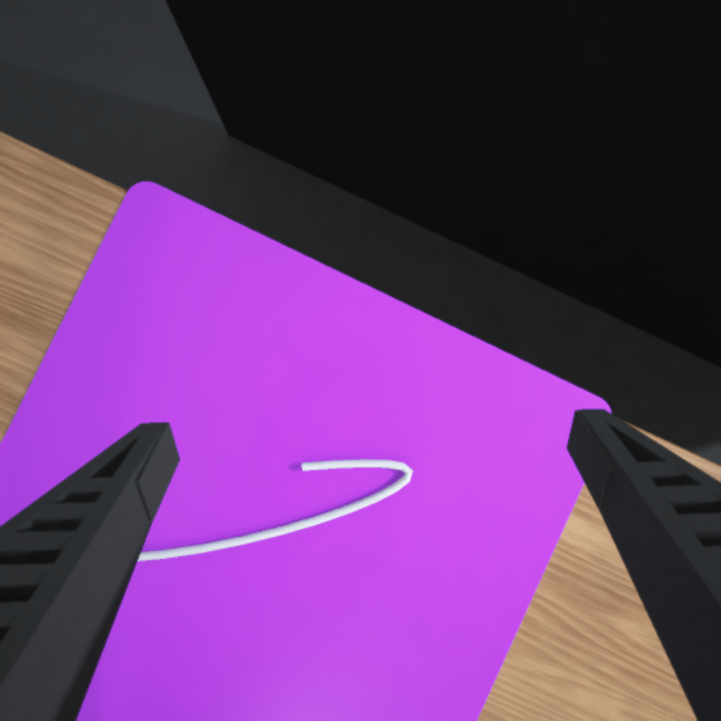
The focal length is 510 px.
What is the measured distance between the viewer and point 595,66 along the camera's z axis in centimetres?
48.7

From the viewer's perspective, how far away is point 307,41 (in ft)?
2.144

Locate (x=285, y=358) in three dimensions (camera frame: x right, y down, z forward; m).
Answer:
(-0.060, -0.002, 0.403)

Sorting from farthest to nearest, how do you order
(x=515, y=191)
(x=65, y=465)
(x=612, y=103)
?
(x=515, y=191)
(x=612, y=103)
(x=65, y=465)

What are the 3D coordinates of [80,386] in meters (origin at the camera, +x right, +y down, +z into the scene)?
(-0.218, 0.021, 0.395)

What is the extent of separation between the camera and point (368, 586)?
1.317 ft

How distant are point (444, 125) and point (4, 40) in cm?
103.4

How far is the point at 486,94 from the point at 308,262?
14.10 inches

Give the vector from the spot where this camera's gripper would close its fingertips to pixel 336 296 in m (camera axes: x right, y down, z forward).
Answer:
(-0.021, -0.066, 0.305)

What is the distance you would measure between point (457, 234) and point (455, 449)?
761mm

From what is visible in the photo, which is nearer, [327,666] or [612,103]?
[327,666]

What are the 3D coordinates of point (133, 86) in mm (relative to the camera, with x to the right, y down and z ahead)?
(-494, -595, 1103)

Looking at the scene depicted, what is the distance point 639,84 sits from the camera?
48.5 cm

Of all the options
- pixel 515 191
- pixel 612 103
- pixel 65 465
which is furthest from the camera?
pixel 515 191

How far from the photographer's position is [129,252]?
0.399 meters

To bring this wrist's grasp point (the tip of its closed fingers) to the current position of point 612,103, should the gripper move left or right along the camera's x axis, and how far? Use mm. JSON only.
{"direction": "right", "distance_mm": 258}

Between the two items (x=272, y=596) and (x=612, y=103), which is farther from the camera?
(x=612, y=103)

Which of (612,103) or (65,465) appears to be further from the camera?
(612,103)

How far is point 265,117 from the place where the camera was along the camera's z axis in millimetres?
934

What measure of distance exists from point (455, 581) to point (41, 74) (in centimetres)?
130.0

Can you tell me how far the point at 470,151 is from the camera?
2.406 ft

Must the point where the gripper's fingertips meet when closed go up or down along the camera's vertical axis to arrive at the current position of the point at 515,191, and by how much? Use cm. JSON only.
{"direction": "up", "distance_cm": 27.8}

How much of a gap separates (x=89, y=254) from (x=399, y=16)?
404 millimetres

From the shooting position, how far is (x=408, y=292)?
1120 mm

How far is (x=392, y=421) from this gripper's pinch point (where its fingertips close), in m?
0.307

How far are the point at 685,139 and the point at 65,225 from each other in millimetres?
597

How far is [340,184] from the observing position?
1.096m
